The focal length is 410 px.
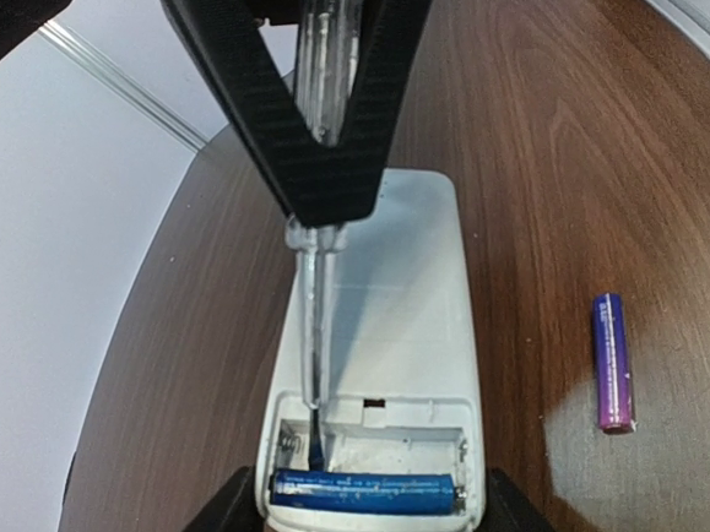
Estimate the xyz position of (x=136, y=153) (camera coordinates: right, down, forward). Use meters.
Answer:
(-0.415, -0.215, 0.692)

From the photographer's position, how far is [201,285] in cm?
36.9

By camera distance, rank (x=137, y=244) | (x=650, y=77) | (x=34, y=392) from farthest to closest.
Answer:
(x=137, y=244), (x=34, y=392), (x=650, y=77)

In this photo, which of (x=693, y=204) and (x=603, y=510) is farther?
(x=693, y=204)

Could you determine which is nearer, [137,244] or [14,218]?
[14,218]

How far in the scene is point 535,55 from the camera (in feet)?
0.720

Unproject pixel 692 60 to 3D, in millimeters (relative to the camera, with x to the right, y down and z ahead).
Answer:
(163, -102, 137)

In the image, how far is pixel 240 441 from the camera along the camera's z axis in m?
0.213

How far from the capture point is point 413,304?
0.371ft

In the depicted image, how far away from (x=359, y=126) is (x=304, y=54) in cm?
2.0

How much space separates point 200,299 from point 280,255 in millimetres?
112

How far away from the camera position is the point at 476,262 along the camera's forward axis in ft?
0.563

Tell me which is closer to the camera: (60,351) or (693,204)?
(693,204)

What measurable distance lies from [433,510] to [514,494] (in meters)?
0.019

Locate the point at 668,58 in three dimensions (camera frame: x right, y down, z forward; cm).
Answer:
(15.7, -10.6, 14.8)

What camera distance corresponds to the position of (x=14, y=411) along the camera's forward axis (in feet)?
1.348

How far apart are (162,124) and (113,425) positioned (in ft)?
2.006

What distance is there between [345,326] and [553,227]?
9.9cm

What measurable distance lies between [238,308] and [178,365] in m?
0.085

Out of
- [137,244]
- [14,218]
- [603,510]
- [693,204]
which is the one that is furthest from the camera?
[137,244]

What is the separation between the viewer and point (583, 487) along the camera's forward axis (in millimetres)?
98

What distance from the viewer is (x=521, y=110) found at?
0.662ft

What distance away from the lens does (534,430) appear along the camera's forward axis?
0.118m
